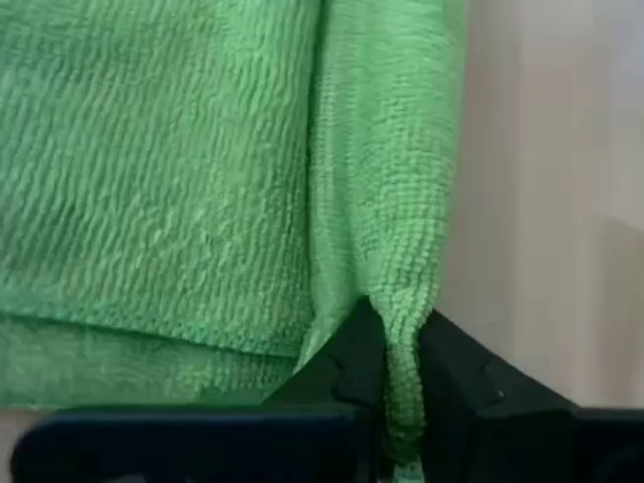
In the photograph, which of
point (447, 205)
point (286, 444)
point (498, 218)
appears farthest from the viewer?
point (498, 218)

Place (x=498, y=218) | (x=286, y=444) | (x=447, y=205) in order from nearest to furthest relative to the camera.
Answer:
(x=286, y=444), (x=447, y=205), (x=498, y=218)

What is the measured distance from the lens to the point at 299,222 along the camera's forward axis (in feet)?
0.396

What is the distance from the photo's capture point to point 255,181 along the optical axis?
11.8 centimetres

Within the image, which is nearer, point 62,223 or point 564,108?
point 62,223

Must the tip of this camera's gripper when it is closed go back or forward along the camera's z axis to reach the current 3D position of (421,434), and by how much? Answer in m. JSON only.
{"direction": "back", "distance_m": 0.029}

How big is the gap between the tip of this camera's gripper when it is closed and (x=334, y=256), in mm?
23

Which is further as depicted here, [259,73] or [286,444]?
[259,73]

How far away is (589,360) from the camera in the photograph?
139 millimetres

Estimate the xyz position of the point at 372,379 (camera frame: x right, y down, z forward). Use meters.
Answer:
(0.008, 0.021, 0.065)

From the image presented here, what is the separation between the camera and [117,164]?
0.117 meters

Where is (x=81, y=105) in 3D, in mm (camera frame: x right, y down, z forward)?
(-61, -35, 117)

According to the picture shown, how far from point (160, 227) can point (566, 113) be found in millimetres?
142

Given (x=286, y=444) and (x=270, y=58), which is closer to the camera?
(x=286, y=444)

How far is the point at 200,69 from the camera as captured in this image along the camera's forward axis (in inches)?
4.94

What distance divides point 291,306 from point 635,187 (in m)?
0.140

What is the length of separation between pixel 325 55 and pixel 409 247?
65 mm

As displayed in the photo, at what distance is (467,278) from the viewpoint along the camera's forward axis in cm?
13.1

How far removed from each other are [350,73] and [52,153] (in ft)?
0.255

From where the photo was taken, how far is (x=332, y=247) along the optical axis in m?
0.112

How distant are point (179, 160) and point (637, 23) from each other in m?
0.190

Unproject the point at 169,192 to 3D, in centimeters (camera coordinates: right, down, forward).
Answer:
(-4.0, -1.3, 11.8)

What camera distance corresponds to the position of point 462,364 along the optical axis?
6.9 cm

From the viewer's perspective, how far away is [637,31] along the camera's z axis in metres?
0.169

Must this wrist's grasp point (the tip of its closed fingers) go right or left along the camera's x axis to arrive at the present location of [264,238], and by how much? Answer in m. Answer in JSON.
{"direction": "left", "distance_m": 0.035}

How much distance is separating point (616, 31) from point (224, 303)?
183 millimetres

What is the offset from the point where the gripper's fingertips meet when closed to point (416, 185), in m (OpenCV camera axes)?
(0.002, -0.033, -0.010)
